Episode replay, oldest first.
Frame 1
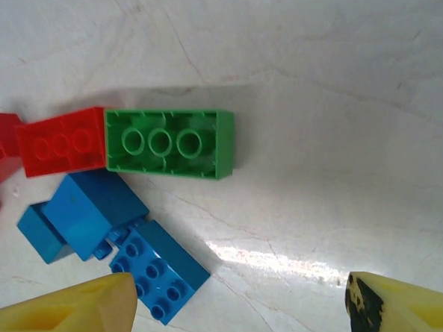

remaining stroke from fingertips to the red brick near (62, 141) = 9 cm
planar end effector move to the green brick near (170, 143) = left 3 cm, up 3 cm
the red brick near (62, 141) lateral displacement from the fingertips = left 10 cm
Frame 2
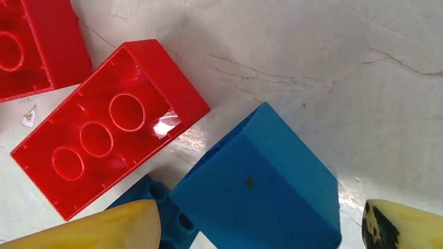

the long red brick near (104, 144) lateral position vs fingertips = left 5 cm
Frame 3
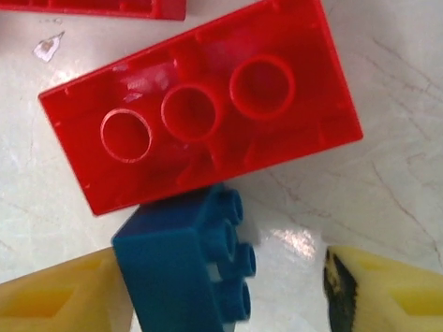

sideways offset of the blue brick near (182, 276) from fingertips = left 1 cm
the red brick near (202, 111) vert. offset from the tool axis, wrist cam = up 4 cm
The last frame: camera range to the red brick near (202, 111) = 8 cm
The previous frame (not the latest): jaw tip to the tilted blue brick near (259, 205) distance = 1 cm
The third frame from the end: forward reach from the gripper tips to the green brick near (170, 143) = 6 cm
